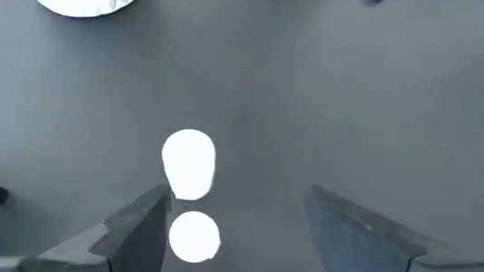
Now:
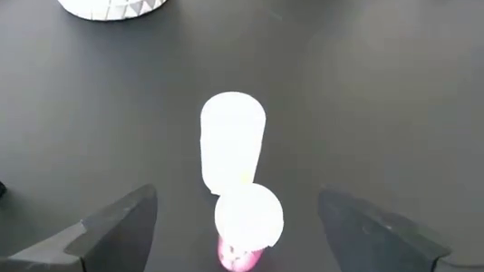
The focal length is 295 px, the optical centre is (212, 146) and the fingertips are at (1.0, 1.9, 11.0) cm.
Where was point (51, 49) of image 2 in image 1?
[33, 50]
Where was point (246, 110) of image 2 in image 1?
[200, 144]
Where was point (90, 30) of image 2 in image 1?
[69, 27]
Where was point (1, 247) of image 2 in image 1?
[12, 243]
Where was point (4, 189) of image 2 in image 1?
[7, 194]
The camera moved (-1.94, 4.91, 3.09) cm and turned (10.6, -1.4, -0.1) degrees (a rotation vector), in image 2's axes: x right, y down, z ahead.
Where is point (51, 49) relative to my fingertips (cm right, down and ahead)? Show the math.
Match in image 1: (33, 50)
Lens distortion: small
With the camera's turn undone = (33, 50) rotated by (-10.6, 1.4, 0.1) degrees = (50, 108)
Parallax in y = 108 - 49 = 59 px
Pixels from centre = 108 - 146 = -38 px
Depth = (focal length * move down - pixels from centre * move ahead) / parallax = (295 * 4.91 - (-38) * 3.09) / 59 = (1448.45 - (-117.42)) / 59 = 1565.87 / 59 = 26.5 cm
Right of the camera ~ -14.7 cm
Down from the camera ~ -8.8 cm
Offset = (right, down, depth) - fingertips = (-14.7, -8.8, 26.5) - (1.0, 1.9, 11.0) = (-15.7, -10.7, 15.5) cm
Between the fingers? no
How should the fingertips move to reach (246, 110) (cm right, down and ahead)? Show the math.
Match in image 1: (200, 144)
Lens distortion: small
With the camera's turn undone = (200, 144) rotated by (-10.6, 1.4, 0.1) degrees = (207, 199)
Parallax in y = 199 - 110 = 89 px
Pixels from centre = 199 - 146 = 53 px
Depth = (focal length * move down - pixels from centre * move ahead) / parallax = (295 * 4.91 - 53 * 3.09) / 89 = (1448.45 - 163.77) / 89 = 1284.68 / 89 = 14.4 cm
Right of the camera = (x - centre x) * depth / focal length = (246 - 212) * 14.4 / 295 = 1.7 cm
Down from the camera = (y - centre y) * depth / focal length = (110 - 146) * 14.4 / 295 = -1.8 cm
Offset = (right, down, depth) - fingertips = (1.7, -1.8, 14.4) - (1.0, 1.9, 11.0) = (0.7, -3.7, 3.4) cm
Between the fingers? no
